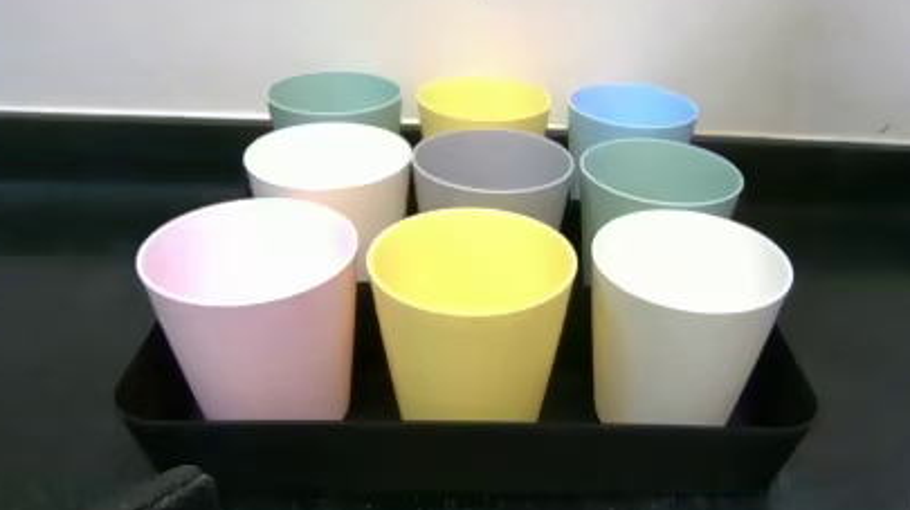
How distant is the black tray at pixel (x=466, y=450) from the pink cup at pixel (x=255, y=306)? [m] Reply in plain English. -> A string stretched from the pink cup at pixel (x=255, y=306) to the black tray at pixel (x=466, y=450) would measure 0.090 meters.
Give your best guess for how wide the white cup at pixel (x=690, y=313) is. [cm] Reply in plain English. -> A grasp on the white cup at pixel (x=690, y=313) requires a jaw opening of about 6.5 centimeters.
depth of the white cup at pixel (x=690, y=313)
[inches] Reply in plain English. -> The white cup at pixel (x=690, y=313) is at a depth of 9.7 inches.
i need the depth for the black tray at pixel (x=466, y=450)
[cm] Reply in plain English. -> The black tray at pixel (x=466, y=450) appears at a camera distance of 26.6 centimeters.
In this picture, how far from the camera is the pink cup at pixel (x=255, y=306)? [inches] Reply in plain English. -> The pink cup at pixel (x=255, y=306) has a depth from the camera of 9.4 inches.
